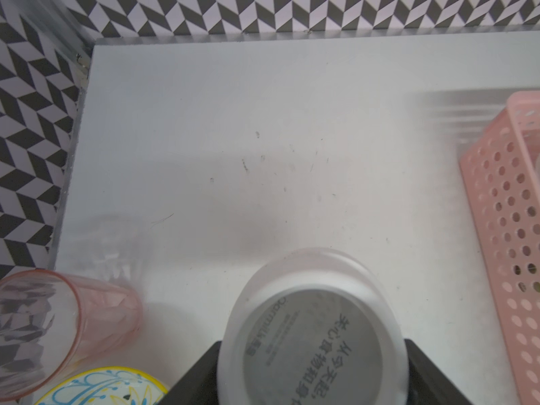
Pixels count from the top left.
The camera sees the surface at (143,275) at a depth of 25.3 centimeters.
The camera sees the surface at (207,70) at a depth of 33.9 centimeters.
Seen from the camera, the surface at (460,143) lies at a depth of 26.7 centimeters.
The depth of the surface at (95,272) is 26.0 centimeters.
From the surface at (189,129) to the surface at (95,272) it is 18.2 centimeters.
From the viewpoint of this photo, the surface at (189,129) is 30.9 centimeters away.
